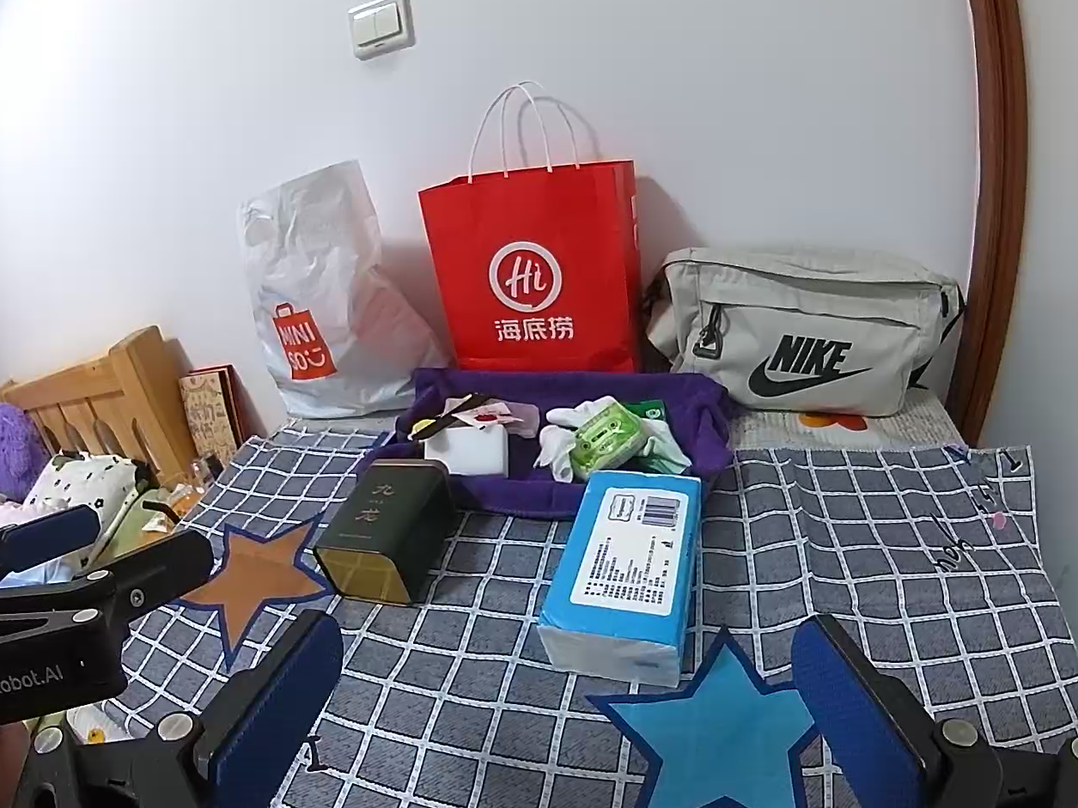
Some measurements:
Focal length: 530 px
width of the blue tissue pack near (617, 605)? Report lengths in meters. 0.089
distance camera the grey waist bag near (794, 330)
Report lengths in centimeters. 52.4
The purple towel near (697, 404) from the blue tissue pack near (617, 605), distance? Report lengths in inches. 11.0
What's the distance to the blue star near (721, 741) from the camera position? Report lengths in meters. 0.285
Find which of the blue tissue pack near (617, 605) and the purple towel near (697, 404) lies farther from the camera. purple towel
